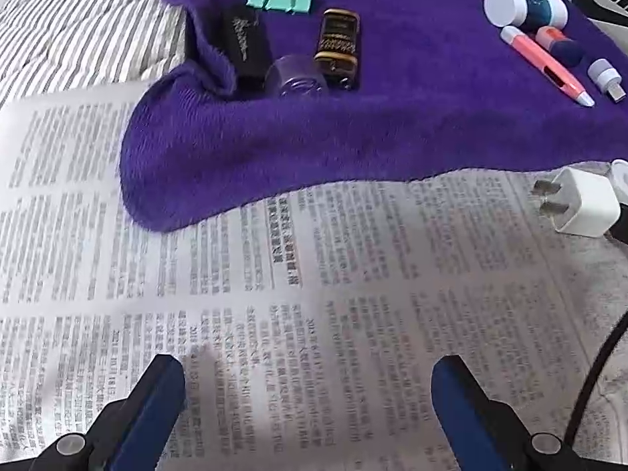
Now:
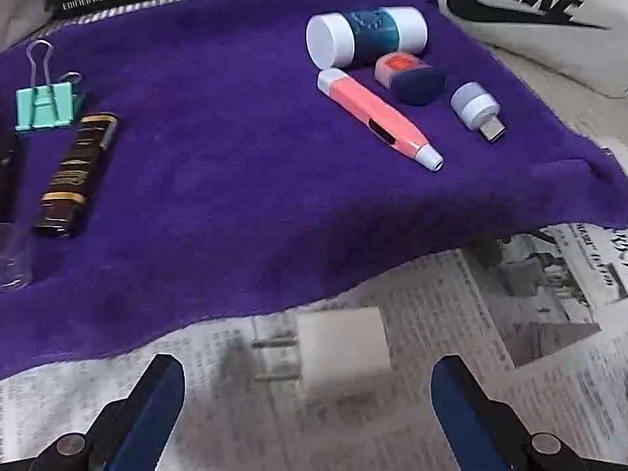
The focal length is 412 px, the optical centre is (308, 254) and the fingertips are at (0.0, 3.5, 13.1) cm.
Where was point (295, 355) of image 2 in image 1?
[560, 196]
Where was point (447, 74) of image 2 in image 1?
[585, 49]
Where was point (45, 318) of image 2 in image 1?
[369, 134]
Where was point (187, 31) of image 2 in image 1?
out of view
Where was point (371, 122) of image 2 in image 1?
[546, 68]
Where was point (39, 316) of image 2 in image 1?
[363, 130]
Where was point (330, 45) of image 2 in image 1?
[511, 8]
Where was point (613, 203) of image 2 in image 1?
out of view
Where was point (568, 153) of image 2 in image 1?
out of view
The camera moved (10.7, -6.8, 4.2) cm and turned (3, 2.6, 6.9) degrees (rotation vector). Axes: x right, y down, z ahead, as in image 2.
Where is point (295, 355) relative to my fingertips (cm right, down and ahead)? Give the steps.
Same point in image 1: (560, 196)
Lens distortion: too large to triangulate
Estimated depth ≈ 14.9 cm
Right of the camera = (x − centre x) × depth ÷ focal length = (295 − 308) × 14.9 ÷ 412 = -0.5 cm
Down from the camera = (y − centre y) × depth ÷ focal length = (355 − 254) × 14.9 ÷ 412 = 3.7 cm
Offset = (right, down, depth) − fingertips = (-0.5, 3.7, 14.9) − (0.0, 3.5, 13.1) = (-0.5, 0.2, 1.8) cm
Is that point where the fingertips would close? no
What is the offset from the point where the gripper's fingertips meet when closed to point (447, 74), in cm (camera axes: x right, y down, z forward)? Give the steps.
Same point in image 1: (585, 49)
Lens distortion: too large to triangulate
Estimated depth ≈ 23.0 cm
Right of the camera ≈ 8.7 cm
Down from the camera ≈ -11.3 cm
Offset = (right, down, depth) − fingertips = (8.7, -11.3, 23.0) − (0.0, 3.5, 13.1) = (8.7, -14.8, 9.9) cm
Is that point where the fingertips would close? no
